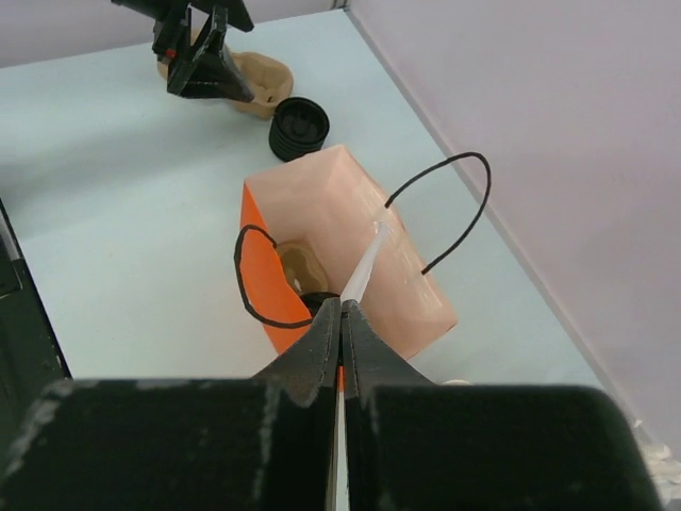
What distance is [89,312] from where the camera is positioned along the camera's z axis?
1.776 ft

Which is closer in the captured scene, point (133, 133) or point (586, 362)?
point (133, 133)

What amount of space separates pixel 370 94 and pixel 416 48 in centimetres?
12.3

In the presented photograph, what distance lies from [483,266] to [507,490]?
74.2 centimetres

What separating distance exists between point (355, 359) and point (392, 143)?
2.419 ft

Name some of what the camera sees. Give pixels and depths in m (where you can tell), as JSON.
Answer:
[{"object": "thin white stick", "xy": [361, 266]}, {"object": "tan cup", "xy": [294, 265], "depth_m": 0.611}]

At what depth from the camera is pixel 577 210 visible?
2.163 ft

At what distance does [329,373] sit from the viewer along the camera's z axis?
0.273 feet

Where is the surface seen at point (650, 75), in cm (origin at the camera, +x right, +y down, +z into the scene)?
(37.9, -22.8, 51.1)

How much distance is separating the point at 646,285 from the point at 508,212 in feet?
0.822

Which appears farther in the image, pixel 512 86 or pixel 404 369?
pixel 512 86

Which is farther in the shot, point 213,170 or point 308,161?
point 213,170

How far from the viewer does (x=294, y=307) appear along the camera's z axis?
37.3 centimetres

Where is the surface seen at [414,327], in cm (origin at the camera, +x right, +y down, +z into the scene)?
(7.2, 7.1, 43.3)

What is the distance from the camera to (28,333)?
0.512 meters

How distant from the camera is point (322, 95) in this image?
78.2cm

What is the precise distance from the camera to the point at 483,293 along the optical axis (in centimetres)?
71.3

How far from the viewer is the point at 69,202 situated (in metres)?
0.586
